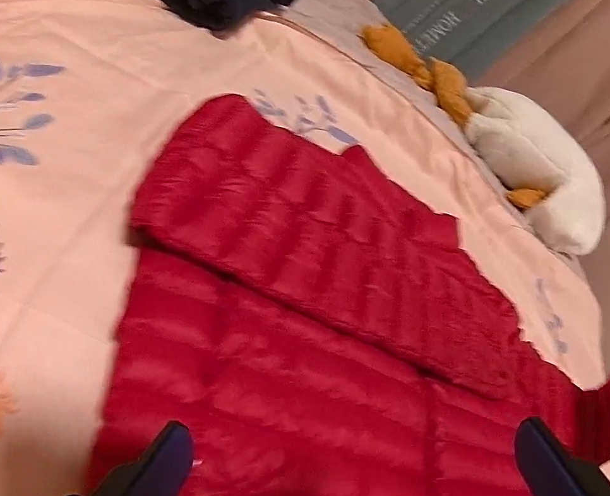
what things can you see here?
there's a red quilted garment, a peach floral bedsheet, a white plush toy with orange parts, a dark item at the top edge, some grey fabric with lettering and the gripper's dark fingertips.
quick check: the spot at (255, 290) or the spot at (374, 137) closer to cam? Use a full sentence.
Depth-wise, of the spot at (255, 290) and the spot at (374, 137), the nearer is the spot at (255, 290).
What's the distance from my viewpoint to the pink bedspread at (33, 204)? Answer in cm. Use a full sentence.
The camera depth at the pink bedspread at (33, 204) is 21.0 cm.
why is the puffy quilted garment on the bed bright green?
it's actually red, not green.
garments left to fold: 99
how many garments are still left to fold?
there are 99 garments left to fold.
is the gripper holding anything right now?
no, the gripper's dark fingers look open and aren't holding anything.
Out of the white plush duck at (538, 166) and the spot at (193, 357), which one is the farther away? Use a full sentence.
Of the white plush duck at (538, 166) and the spot at (193, 357), the one with the larger depth is the white plush duck at (538, 166).
